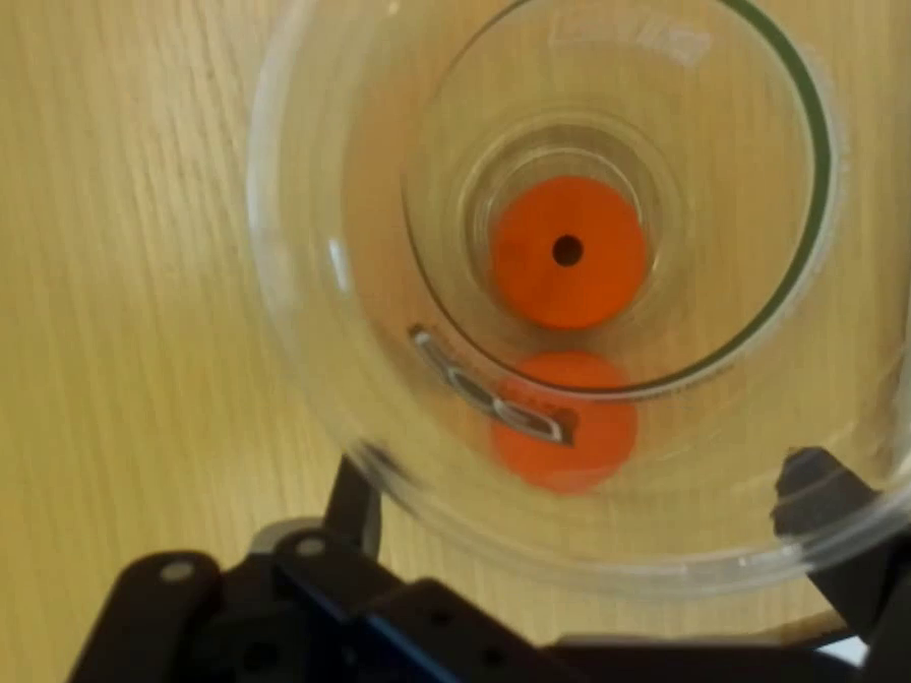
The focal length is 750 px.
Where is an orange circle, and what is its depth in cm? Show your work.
Pixel: (567, 252)
Edge pixels: (491, 252), (647, 252)
Size in pixels = 647 - 491 = 156 px
True size ≈ 3.7 cm
Depth = focal length * true size / size in pixels = 750 * 3.7 / 156 = 17.8 cm
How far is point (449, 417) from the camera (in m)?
0.196
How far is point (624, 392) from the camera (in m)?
0.193
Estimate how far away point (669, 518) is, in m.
0.198
